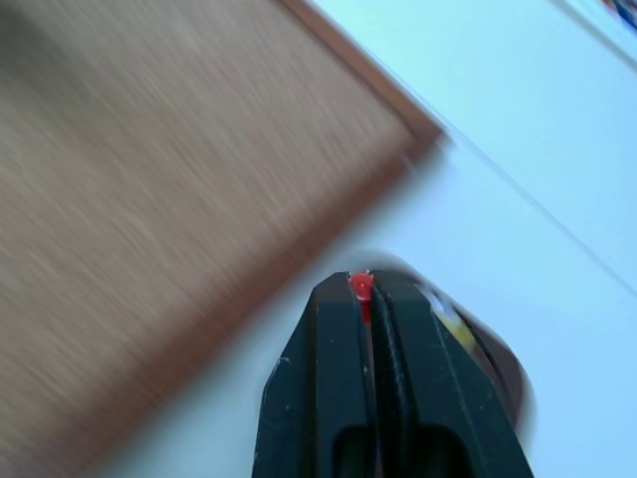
how far apart the point at (x=22, y=278) and the point at (x=358, y=283)
Use a full sentence.
Answer:
From the point at (x=22, y=278) to the point at (x=358, y=283) it is 100 millimetres.
I need to know which of the point at (x=47, y=112) and the point at (x=358, y=283) is farther from the camera. Use a full sentence.
Answer:
Of the two, the point at (x=47, y=112) and the point at (x=358, y=283), the farther is the point at (x=47, y=112).
From where this photo was taken, how far away is the point at (x=50, y=475)? Use a full sentence.
Answer:
The distance from the camera to the point at (x=50, y=475) is 107 millimetres.
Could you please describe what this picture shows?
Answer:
A dark gripper holds a small red object above a white surface, with a blurry brown wood-framed board to the left and a dark rounded object with a bit of yellow behind the gripper.
which of the point at (x=22, y=278) and the point at (x=29, y=0) does the camera see from farther away
Use a full sentence.
Answer:
As for the point at (x=22, y=278) and the point at (x=29, y=0), the farther away is the point at (x=29, y=0).
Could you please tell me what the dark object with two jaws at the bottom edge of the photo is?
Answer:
A gripper
